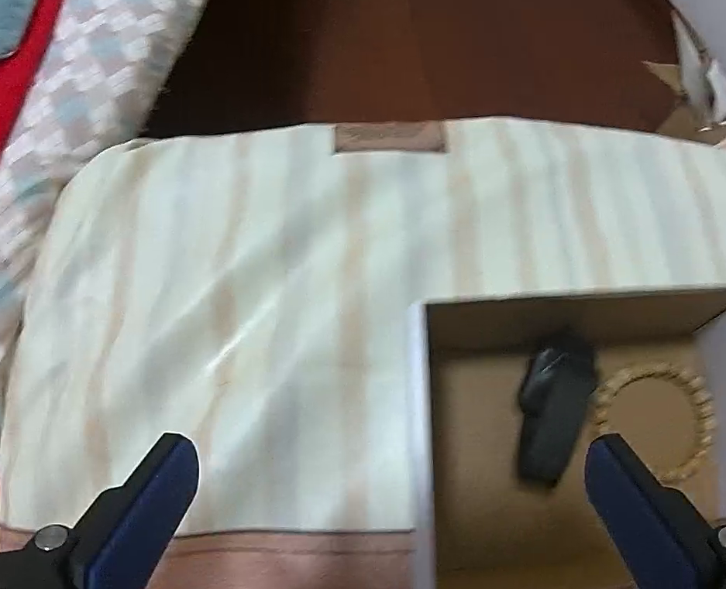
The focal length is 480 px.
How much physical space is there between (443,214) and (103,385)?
226 mm

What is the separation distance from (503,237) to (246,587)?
0.238m

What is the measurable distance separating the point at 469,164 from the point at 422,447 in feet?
0.622

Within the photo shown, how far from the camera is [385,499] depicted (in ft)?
0.716

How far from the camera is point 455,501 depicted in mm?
214

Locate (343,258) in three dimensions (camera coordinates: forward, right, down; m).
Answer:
(0.266, -0.011, -0.020)

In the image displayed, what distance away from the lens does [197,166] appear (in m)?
0.308

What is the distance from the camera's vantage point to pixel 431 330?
21.2cm

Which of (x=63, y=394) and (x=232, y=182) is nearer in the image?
(x=63, y=394)

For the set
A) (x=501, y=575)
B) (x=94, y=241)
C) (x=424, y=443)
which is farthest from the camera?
(x=94, y=241)

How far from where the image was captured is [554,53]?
0.955m

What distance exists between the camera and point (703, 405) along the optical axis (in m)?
0.214

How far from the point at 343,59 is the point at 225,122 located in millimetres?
302

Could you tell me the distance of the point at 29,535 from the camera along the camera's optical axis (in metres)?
0.212

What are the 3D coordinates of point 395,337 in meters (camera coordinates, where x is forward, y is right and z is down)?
(0.245, 0.017, 0.022)

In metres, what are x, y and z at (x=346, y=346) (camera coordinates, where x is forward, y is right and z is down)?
(0.244, -0.008, 0.027)

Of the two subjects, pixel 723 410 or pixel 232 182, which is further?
pixel 232 182

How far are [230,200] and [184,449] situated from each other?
0.217m

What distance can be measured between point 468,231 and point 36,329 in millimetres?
288

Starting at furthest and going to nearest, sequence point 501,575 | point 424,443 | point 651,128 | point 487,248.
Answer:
point 651,128
point 487,248
point 501,575
point 424,443

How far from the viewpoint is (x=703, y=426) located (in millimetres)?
210

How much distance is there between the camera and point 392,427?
9.09 inches

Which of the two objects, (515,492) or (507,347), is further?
(507,347)
